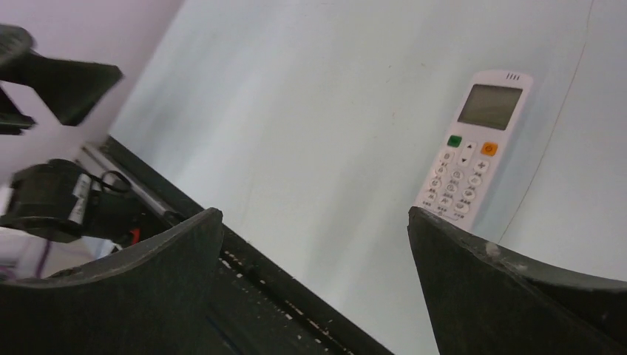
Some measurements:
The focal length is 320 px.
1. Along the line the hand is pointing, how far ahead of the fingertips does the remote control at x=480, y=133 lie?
10.9 cm.
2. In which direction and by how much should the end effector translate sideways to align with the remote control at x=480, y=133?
Right by 13.3 cm.
